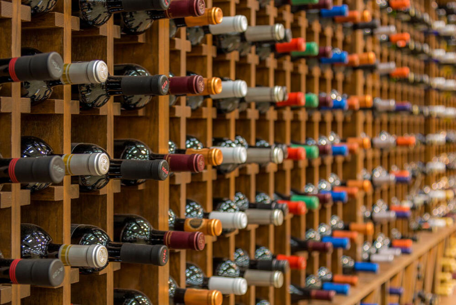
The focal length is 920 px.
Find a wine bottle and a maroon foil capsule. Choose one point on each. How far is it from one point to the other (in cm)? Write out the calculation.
Wine bottle: at (119, 169), depth ≈ 131.6 cm
Maroon foil capsule: at (184, 240), depth ≈ 140.4 cm
Offset in the image plane ≈ 14.2 cm
Depth offset = 140.4 - 131.6 = 8.8 cm
Straight-line distance = √(offset in the image plane² + depth offset²) = √(14.2² + 8.8²) = 16.7 cm
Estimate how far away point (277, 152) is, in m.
1.734
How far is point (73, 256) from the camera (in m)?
1.238
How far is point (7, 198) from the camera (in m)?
1.191
